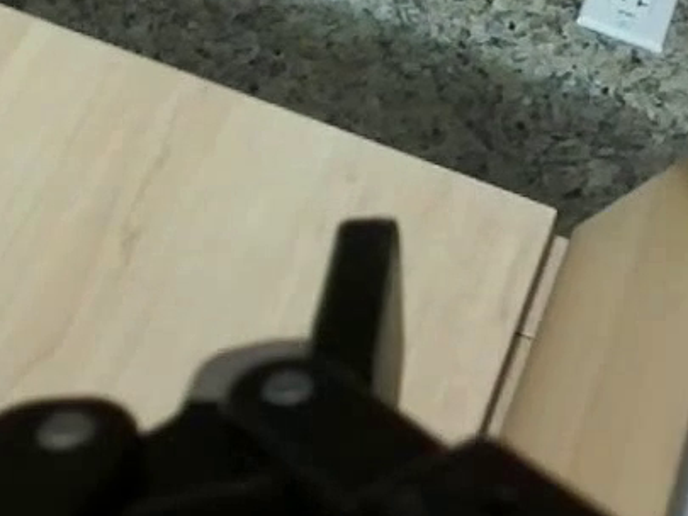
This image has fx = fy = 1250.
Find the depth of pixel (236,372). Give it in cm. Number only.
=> 12.0
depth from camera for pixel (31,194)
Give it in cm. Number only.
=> 52.1
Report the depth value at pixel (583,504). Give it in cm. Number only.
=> 9.2
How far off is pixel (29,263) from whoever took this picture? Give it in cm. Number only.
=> 50.8
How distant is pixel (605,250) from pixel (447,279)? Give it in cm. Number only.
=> 6.9
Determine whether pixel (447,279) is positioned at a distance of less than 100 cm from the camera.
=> Yep
